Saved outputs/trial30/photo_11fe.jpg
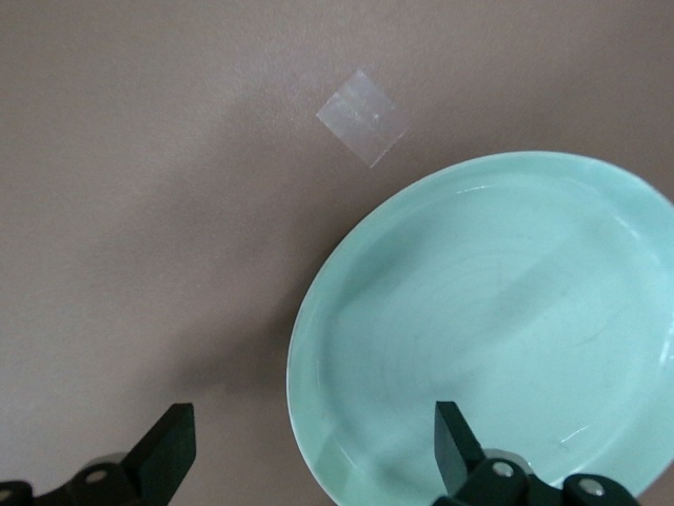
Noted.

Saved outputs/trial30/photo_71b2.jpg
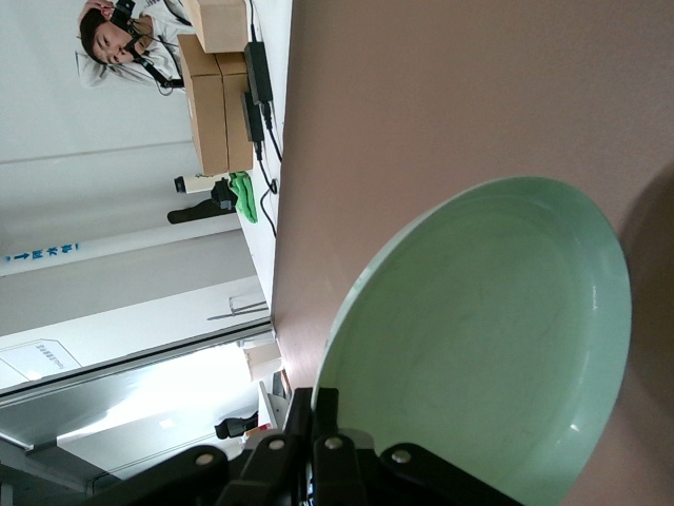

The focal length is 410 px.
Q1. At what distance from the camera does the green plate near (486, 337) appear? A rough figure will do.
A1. Approx. 195 mm

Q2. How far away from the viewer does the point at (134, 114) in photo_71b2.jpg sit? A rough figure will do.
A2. Approx. 2544 mm

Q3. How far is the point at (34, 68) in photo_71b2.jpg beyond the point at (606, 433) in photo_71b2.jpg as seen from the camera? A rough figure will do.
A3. Approx. 1950 mm

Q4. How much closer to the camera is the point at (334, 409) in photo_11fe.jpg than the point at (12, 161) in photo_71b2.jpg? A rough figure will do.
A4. 2271 mm

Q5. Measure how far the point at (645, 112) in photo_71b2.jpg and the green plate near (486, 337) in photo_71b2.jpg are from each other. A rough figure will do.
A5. Approx. 124 mm

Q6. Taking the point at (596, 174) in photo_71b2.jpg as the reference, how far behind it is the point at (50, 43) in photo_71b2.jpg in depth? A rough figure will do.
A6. Approx. 1936 mm

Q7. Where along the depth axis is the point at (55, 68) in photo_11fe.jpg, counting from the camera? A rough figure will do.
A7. Approx. 142 mm

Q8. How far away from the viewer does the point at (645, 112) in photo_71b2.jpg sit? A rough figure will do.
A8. Approx. 182 mm

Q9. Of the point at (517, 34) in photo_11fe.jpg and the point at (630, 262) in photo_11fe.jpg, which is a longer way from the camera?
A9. The point at (630, 262) in photo_11fe.jpg

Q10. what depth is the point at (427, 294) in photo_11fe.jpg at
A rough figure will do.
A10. Approx. 170 mm

